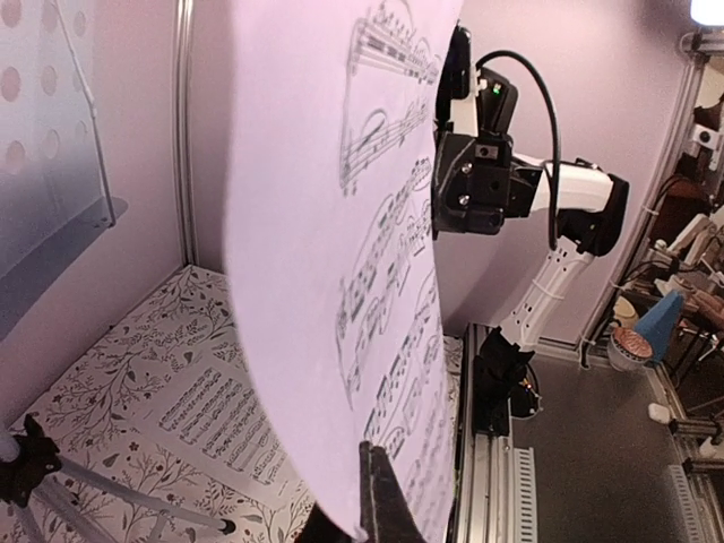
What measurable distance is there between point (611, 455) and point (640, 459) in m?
0.077

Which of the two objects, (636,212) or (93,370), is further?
(636,212)

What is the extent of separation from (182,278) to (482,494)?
2.610ft

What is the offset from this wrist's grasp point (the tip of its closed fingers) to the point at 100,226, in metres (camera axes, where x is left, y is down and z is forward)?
(0.178, -0.079, 0.130)

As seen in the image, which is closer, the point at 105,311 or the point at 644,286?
the point at 105,311

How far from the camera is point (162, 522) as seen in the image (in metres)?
0.394

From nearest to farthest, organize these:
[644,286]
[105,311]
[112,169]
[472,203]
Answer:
[472,203] → [112,169] → [105,311] → [644,286]

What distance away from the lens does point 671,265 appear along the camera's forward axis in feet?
2.078

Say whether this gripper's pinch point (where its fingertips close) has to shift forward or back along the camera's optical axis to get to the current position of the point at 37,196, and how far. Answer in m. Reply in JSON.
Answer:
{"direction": "forward", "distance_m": 0.085}

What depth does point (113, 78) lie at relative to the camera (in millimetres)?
559

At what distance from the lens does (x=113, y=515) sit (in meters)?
0.385

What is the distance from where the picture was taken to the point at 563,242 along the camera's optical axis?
1.752 ft

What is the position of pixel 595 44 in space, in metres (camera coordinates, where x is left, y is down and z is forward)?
(-0.432, -0.404, 0.532)

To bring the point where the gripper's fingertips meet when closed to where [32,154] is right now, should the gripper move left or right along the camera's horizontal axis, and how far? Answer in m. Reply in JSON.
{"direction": "left", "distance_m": 0.199}

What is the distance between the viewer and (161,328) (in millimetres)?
726

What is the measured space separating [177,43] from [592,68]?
0.847 m

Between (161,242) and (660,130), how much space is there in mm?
1121

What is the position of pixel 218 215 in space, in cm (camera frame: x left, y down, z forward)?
(34.3, -12.5, 90.2)

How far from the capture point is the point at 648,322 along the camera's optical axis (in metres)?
0.787

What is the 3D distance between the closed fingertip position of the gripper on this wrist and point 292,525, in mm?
464

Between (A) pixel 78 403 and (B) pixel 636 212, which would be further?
(B) pixel 636 212

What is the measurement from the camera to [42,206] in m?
0.185

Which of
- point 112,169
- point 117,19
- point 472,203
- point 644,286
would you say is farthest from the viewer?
point 644,286

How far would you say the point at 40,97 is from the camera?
16.7 centimetres

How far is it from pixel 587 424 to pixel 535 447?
14.6cm

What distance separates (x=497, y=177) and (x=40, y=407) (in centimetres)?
76.7

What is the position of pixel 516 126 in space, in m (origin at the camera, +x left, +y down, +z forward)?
(-0.297, -0.264, 0.653)
